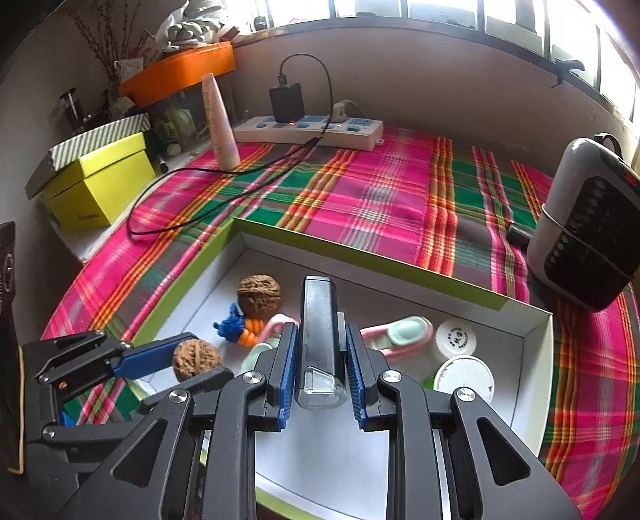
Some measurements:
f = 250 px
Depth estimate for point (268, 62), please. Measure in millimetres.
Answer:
383 millimetres
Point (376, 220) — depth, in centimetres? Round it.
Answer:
22 centimetres
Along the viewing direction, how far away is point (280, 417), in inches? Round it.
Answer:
3 inches
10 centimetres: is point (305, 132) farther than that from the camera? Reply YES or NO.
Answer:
YES
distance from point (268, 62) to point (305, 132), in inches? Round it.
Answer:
10 inches
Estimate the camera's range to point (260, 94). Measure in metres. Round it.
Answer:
0.45 metres
